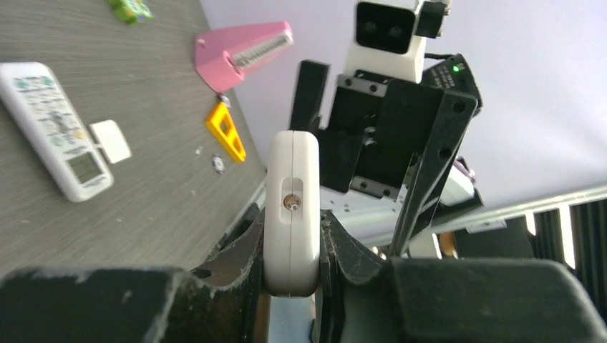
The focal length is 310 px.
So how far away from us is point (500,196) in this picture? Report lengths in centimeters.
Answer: Approx. 85.0 centimeters.
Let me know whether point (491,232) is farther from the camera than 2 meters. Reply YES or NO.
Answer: NO.
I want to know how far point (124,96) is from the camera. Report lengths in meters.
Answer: Approx. 0.410 meters.
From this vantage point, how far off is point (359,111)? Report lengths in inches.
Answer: Approx. 9.7 inches.
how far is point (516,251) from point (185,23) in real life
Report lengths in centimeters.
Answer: Approx. 112.8 centimeters.
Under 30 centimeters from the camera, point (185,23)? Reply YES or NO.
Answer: NO.
